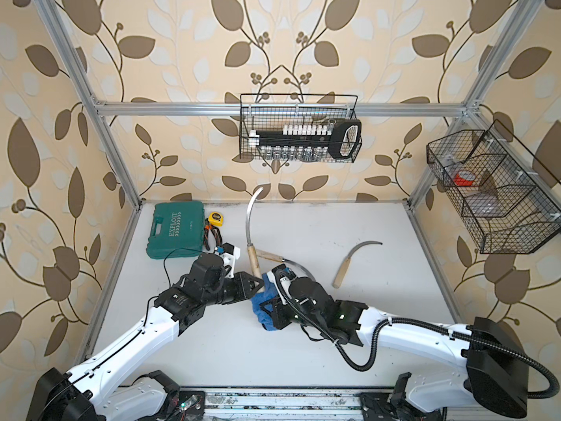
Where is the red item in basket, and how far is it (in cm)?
(458, 180), 82.5 cm
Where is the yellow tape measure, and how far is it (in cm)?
(215, 218), 115.1 cm
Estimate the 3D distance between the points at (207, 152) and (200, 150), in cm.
2.7
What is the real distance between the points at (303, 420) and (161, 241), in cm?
71.7
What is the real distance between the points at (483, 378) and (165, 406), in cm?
61.2
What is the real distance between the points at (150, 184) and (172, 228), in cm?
25.8
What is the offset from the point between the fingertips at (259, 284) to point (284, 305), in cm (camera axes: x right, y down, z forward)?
5.9, 3.8, -7.4
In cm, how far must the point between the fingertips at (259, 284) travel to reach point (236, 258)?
10.2
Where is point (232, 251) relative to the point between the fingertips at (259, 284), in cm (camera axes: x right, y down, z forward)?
-7.1, -9.1, -3.7
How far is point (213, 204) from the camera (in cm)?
123.3
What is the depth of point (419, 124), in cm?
99.0
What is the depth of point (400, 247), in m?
1.093
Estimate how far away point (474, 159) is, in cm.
86.8
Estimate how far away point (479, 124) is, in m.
0.863
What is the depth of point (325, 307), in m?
0.612
